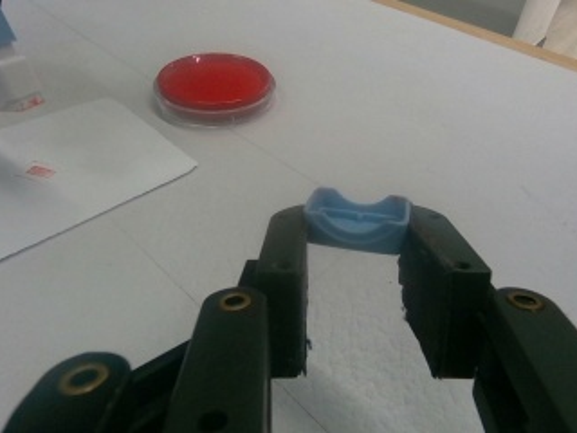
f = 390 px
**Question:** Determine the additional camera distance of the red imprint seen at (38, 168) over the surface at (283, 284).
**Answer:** 14.7 centimetres

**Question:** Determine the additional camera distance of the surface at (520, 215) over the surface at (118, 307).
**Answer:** 4.3 centimetres

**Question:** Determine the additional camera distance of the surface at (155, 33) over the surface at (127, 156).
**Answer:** 12.5 centimetres

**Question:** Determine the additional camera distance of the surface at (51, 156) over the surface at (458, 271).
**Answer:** 15.9 centimetres

